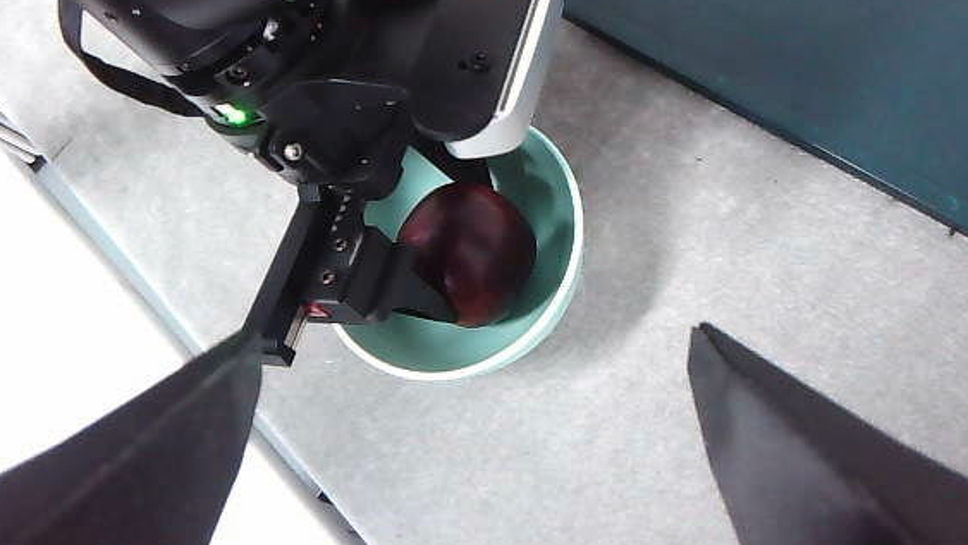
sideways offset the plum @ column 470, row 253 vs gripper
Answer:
0.002 m left to line up with the plum @ column 470, row 253.
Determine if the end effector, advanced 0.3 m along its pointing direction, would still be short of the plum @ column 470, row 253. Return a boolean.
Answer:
False
